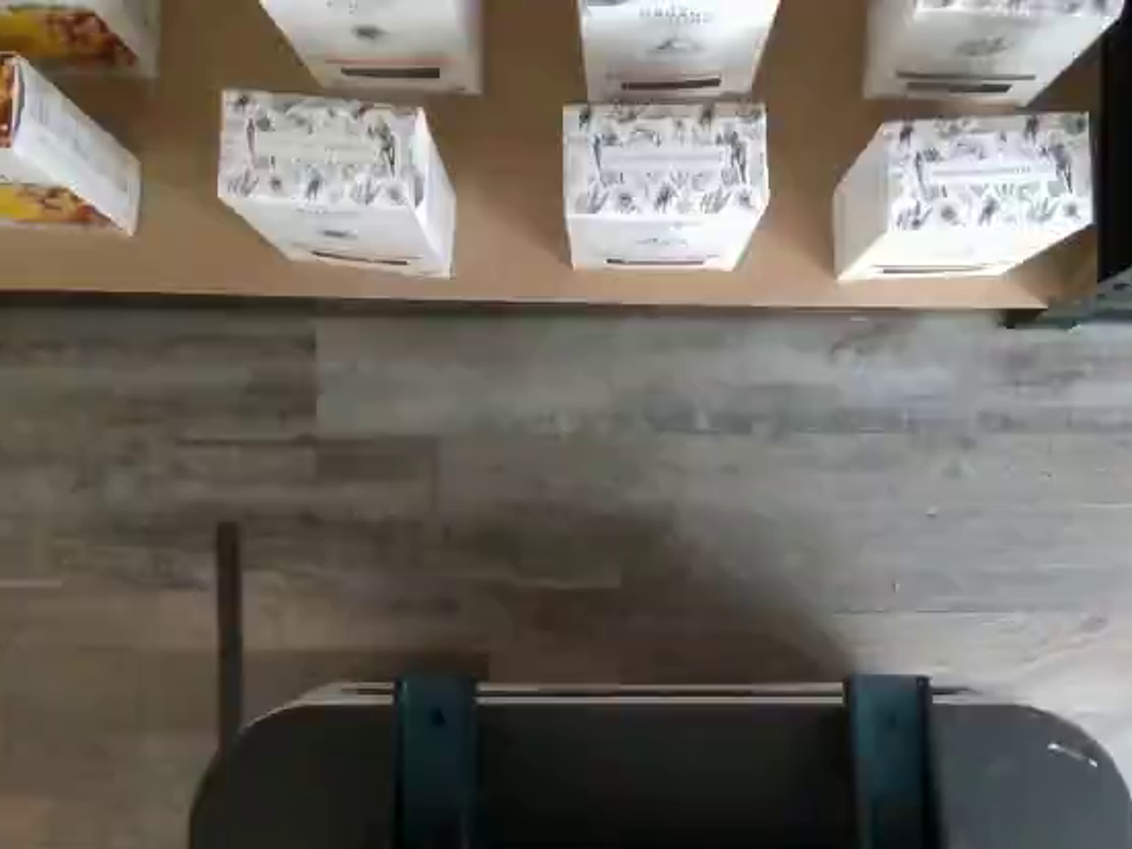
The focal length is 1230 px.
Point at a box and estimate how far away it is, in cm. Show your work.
Position in the image: (666, 183)
Edge pixels: (566, 187), (767, 187)
Apparent span = 767 - 566 = 201 px
Actual span ≈ 12.2 cm
Distance = focal length · actual span / apparent span = 1230 · 12.2 / 201 = 74.7 cm
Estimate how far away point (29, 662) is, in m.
1.019
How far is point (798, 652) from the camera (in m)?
1.000
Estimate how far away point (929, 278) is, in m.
0.924
